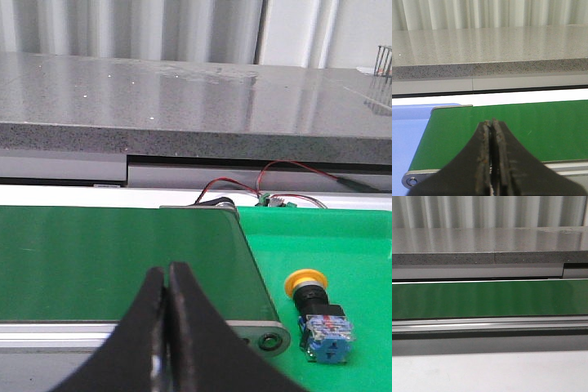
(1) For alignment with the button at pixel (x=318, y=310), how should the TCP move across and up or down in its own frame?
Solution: Go 12.1 cm to the right and 13.9 cm down.
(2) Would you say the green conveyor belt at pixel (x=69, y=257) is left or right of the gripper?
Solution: Should be left.
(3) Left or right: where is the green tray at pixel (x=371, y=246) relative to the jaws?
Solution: Going by the photo, right.
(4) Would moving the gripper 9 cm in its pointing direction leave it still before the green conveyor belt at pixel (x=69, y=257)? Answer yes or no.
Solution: yes
